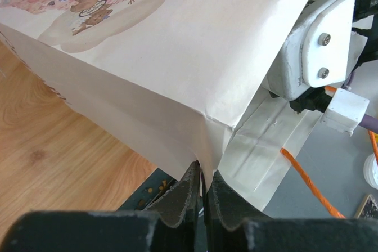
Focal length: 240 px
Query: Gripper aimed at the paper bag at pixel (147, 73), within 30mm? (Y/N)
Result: N
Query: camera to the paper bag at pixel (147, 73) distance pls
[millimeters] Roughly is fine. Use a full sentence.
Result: The z-distance from the camera to the paper bag at pixel (147, 73) is 103mm.
